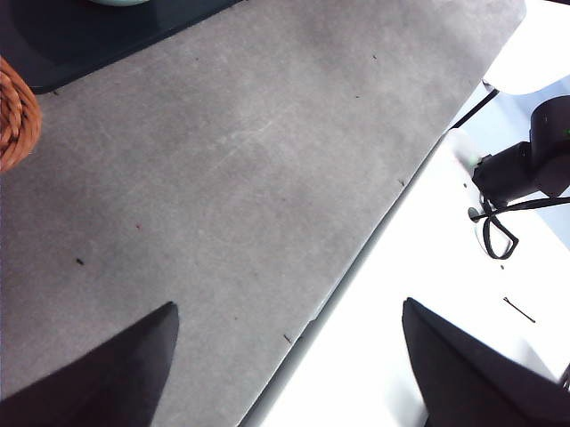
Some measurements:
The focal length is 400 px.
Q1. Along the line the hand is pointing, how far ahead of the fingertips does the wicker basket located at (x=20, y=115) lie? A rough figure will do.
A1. Approximately 11 cm

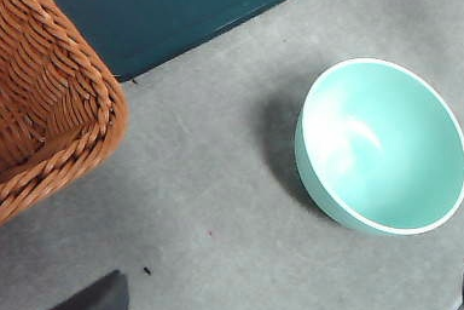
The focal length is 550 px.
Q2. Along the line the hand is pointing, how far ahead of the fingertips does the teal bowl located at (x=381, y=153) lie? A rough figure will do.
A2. Approximately 27 cm

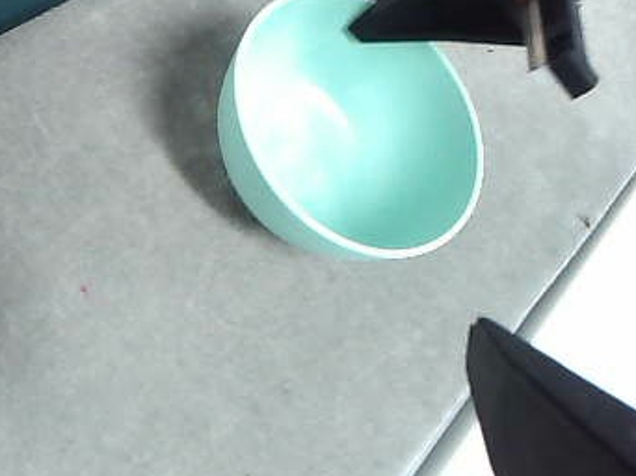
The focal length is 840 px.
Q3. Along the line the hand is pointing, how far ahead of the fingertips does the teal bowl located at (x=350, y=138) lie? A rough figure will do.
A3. Approximately 29 cm

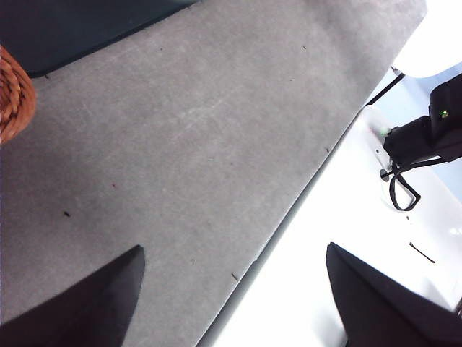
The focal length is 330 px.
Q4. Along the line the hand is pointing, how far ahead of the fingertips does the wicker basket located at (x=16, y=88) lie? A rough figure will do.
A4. Approximately 11 cm

